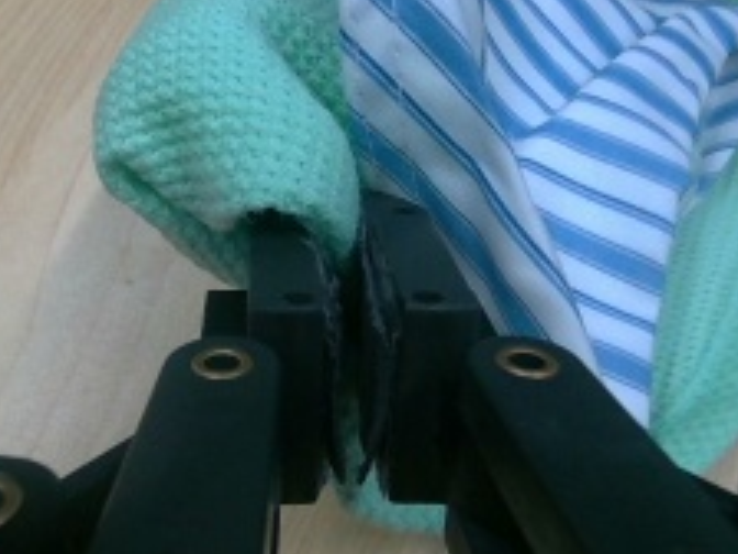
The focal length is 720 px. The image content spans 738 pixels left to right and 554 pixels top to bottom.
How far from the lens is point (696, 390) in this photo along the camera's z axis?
0.452ft

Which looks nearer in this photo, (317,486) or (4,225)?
(317,486)

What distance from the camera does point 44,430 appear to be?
0.131m

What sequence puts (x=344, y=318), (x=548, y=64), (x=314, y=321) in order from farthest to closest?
(x=548, y=64) > (x=344, y=318) > (x=314, y=321)

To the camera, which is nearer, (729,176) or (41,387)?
(41,387)

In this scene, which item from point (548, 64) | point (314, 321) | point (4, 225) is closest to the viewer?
point (314, 321)

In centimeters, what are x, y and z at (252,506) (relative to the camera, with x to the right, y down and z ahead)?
(-0.9, 1.8, 5.7)

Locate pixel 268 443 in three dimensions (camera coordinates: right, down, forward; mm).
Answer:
(-9, 15, 63)

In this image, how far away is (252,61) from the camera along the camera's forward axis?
9.5 cm

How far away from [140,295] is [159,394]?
0.083 meters

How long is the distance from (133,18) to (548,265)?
13.5 cm

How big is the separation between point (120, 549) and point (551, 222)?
8.5 cm

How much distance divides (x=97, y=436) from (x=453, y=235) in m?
0.078

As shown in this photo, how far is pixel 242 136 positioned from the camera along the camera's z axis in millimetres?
93

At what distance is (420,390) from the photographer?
83 mm

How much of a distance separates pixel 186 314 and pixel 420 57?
0.243 feet

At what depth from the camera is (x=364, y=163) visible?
106 millimetres

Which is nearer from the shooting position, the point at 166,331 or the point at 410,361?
the point at 410,361

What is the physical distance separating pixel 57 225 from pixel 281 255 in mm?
85

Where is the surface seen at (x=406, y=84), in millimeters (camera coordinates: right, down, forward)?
(5, -27, 102)

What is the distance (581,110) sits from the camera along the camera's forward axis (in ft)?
0.411

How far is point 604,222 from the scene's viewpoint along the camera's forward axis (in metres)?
0.118

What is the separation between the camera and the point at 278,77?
0.315 ft
